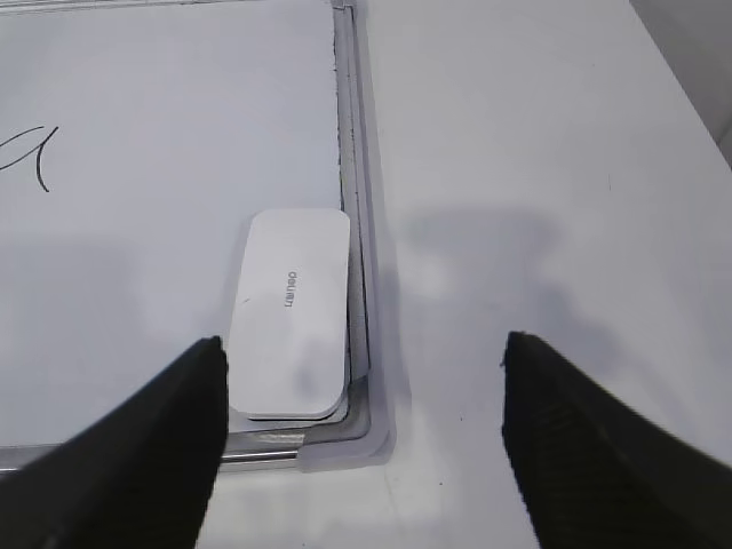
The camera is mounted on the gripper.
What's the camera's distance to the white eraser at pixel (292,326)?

Around 302 mm.

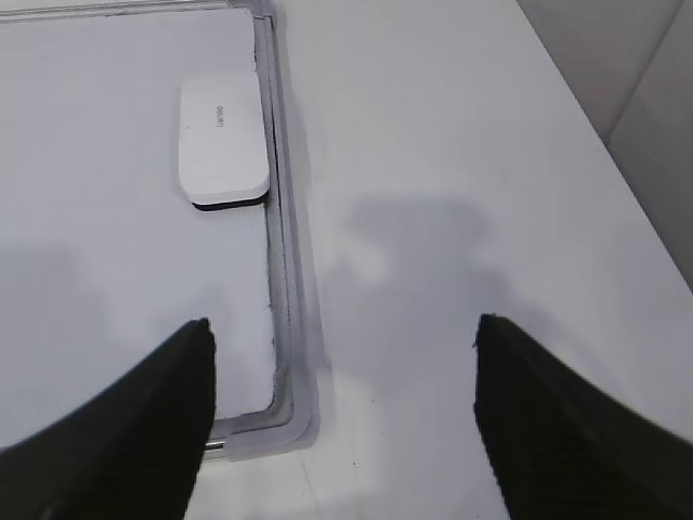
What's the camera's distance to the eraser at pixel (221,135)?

Around 385 mm.

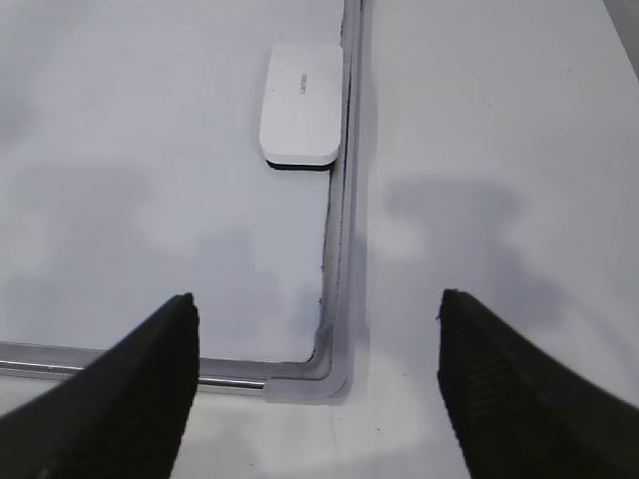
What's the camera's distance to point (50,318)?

Around 314 mm.

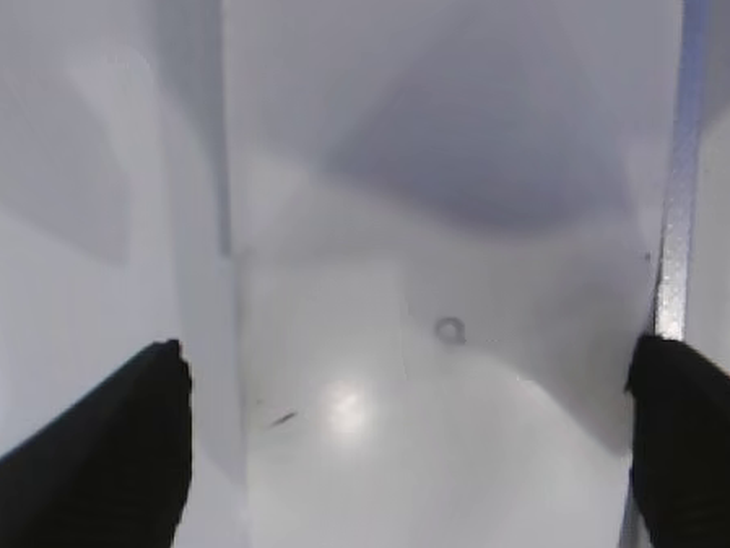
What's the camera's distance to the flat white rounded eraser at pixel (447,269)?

Around 118 mm.

